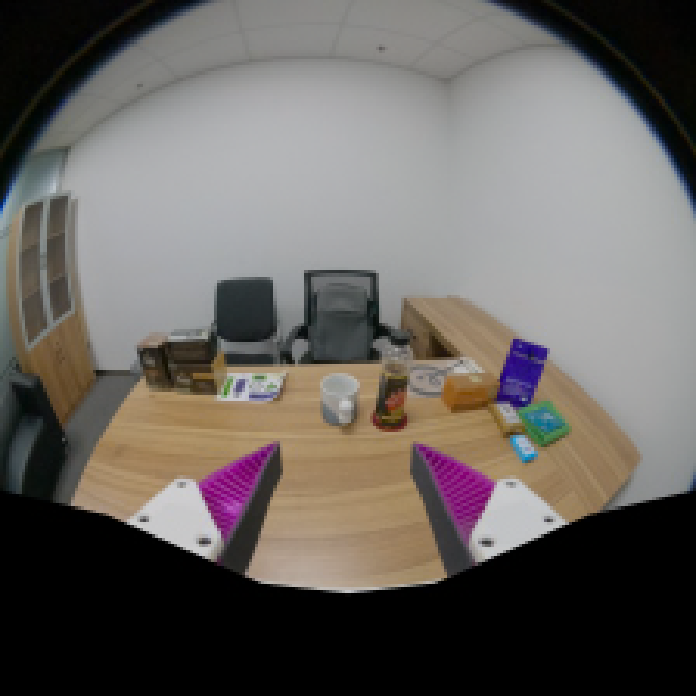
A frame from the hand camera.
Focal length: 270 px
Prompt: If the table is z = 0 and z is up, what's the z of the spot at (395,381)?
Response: 13.6 cm.

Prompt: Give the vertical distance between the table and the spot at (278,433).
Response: 0.0 cm.

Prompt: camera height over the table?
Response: 44.8 cm.

